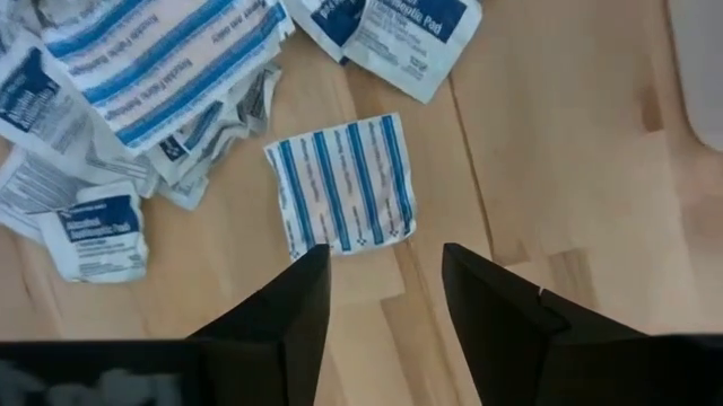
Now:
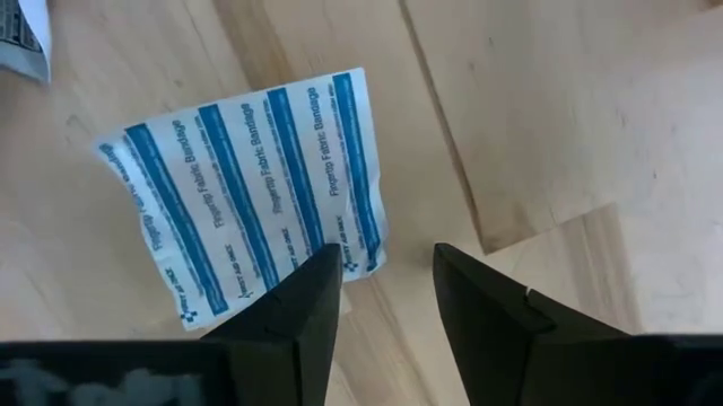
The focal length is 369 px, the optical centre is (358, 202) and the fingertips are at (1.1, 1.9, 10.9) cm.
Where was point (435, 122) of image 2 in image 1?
[471, 181]
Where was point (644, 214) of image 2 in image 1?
[605, 259]
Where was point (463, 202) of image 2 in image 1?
[484, 232]
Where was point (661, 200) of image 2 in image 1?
[616, 250]
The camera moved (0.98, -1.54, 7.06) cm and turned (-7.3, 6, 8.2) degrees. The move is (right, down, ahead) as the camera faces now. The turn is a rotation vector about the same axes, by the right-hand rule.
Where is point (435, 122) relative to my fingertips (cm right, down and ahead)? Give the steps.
Same point in image 1: (471, 181)
Lens distortion: small
Corrected for the turn = (471, 181) rotated by (7.3, -6, -8.2) degrees = (424, 121)
Shift in x = 424 - 435 = -11 px
Pixels from centre = 424 - 358 = 66 px
Depth = (focal length * move right - pixels from centre * move ahead) / shift = (369 * 0.98 - 66 * 7.06) / (-11) = (361.62 - 465.96) / (-11) = -104.34 / (-11) = 9.5 cm
Right of the camera = (x - centre x) * depth / focal length = (435 - 358) * 9.5 / 369 = 2.0 cm
Down from the camera = (y - centre y) * depth / focal length = (122 - 202) * 9.5 / 369 = -2.1 cm
Offset = (right, down, depth) - fingertips = (2.0, -2.1, 9.5) - (1.1, 1.9, 10.9) = (0.9, -4.0, -1.4) cm
If I closed now, would that point be between the fingertips? no
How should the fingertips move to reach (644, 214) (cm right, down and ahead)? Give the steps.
Same point in image 1: (605, 259)
Lens distortion: small
Corrected for the turn = (605, 259) rotated by (7.3, -6, -8.2) degrees = (553, 179)
Shift in x = 553 - 644 = -91 px
Pixels from centre = 553 - 358 = 195 px
Depth = (focal length * move right - pixels from centre * move ahead) / shift = (369 * 0.98 - 195 * 7.06) / (-91) = (361.62 - 1376.7) / (-91) = -1015.08 / (-91) = 11.2 cm
Right of the camera = (x - centre x) * depth / focal length = (644 - 358) * 11.2 / 369 = 8.7 cm
Down from the camera = (y - centre y) * depth / focal length = (214 - 202) * 11.2 / 369 = 0.4 cm
Offset = (right, down, depth) - fingertips = (8.7, 0.4, 11.2) - (1.1, 1.9, 10.9) = (7.6, -1.5, 0.3) cm
If I closed now, would that point be between the fingertips? no
